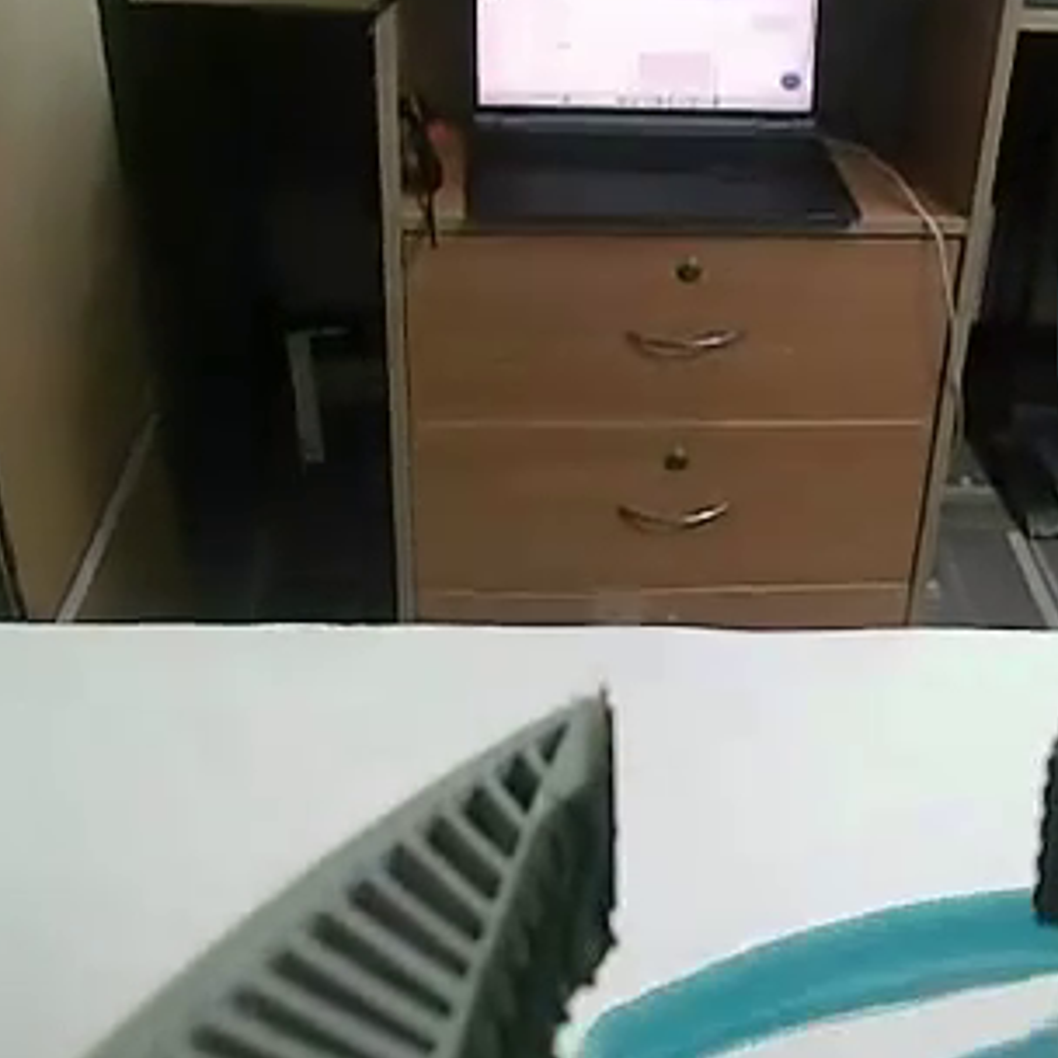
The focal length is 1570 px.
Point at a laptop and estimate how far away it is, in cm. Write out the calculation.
Pixel: (645, 29)
Edge pixels: (477, 49), (814, 57)
Apparent size = √((814 − 477)² + (57 − 49)²) = 337 px
Actual size ≈ 39.8 cm
Distance from the camera = focal length × actual size ÷ apparent size = 1570 × 39.8 ÷ 337 = 185.4 cm
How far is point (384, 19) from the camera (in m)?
1.554
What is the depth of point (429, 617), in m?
1.953
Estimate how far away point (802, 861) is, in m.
0.623
